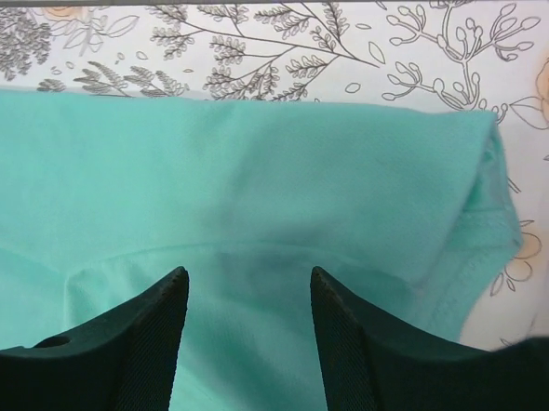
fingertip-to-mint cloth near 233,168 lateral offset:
0.8 centimetres left
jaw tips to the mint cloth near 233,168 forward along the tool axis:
5.2 centimetres
